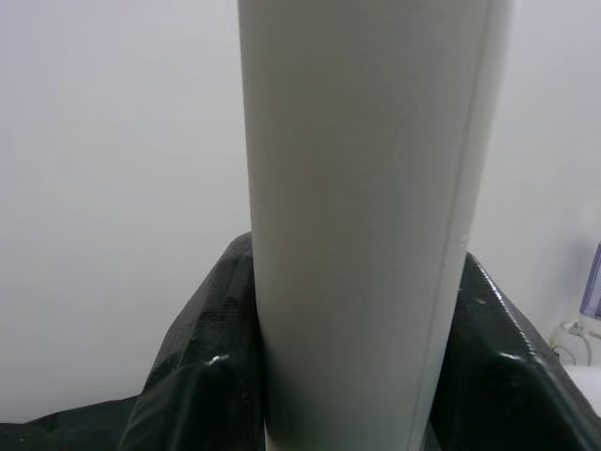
Prompt: How far does the camera sit from point <423, 233>? (in m)
Response: 0.054 m

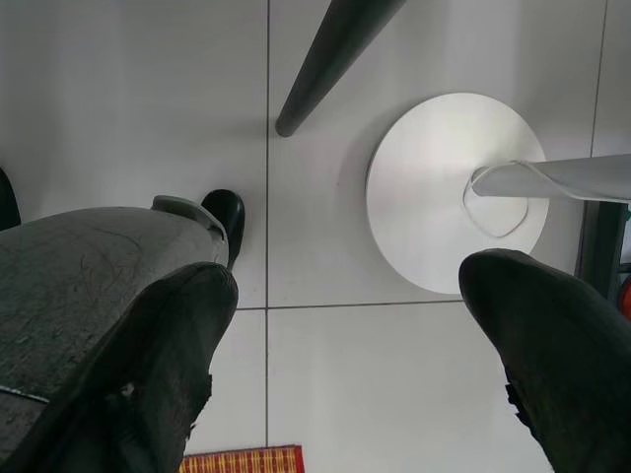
Prompt: How far does the camera sit from point <385, 135>? (in m)
Response: 0.601 m

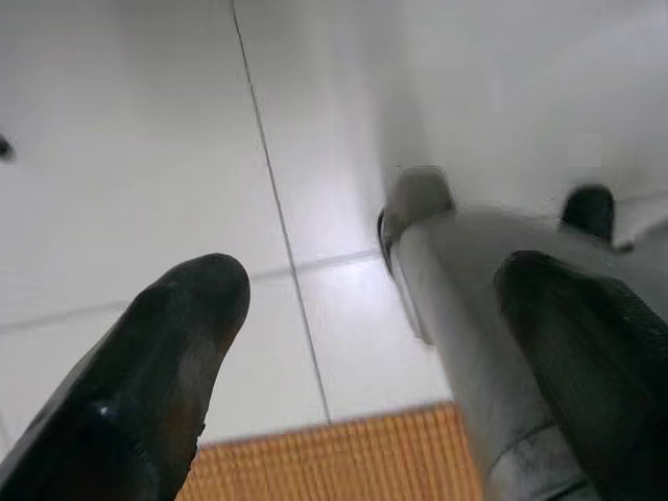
Prompt: How far does the camera sit from the orange mat at <335, 459>? (in m)
Response: 0.695 m

